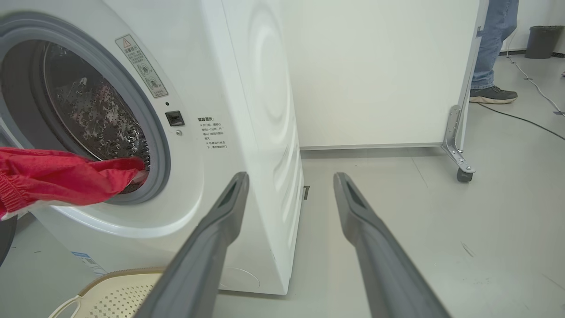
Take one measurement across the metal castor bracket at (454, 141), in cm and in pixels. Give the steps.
True size ≈ 25.5 cm
Opposite edges: (449, 115), (463, 181)
Size in pixels = √((463 - 449)² + (181 - 115)²) = 67 px
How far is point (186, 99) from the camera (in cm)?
26.8
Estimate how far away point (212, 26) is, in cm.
22.8
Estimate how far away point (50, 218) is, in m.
0.491
